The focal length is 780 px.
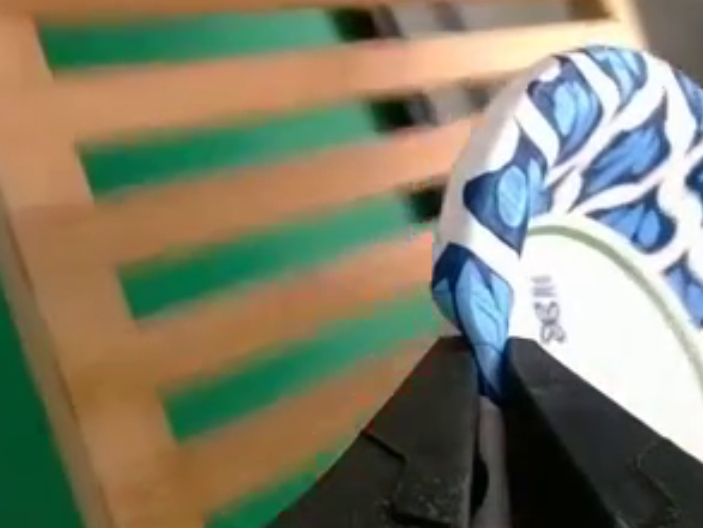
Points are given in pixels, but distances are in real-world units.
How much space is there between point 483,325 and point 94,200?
0.095 metres

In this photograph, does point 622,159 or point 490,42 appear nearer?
point 622,159

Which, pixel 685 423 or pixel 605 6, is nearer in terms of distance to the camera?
pixel 685 423

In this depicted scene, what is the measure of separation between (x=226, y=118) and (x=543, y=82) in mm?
82

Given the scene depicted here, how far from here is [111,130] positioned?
166 mm

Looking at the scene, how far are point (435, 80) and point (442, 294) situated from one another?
136mm

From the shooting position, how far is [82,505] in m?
0.161

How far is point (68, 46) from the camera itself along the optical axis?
6.84 inches

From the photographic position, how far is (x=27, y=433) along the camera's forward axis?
0.304 meters

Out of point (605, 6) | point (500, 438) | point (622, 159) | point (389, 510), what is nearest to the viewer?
point (389, 510)

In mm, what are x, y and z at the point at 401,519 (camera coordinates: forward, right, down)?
(61, 4, 20)

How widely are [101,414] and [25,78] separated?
6.8cm

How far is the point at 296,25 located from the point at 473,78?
0.063 meters

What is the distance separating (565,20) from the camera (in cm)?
26.9

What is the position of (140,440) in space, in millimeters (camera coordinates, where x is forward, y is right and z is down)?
(158, -41, 35)

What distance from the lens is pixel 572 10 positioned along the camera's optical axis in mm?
273

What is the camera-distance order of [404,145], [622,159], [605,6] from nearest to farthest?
[622,159] → [404,145] → [605,6]

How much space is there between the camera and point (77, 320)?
156 millimetres

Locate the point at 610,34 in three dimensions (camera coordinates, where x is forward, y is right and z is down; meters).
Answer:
(0.284, 0.098, -0.086)

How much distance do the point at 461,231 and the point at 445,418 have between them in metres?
0.033

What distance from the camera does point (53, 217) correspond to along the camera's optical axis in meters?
0.157

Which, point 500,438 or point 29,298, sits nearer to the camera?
point 500,438

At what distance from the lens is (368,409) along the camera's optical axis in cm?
19.0
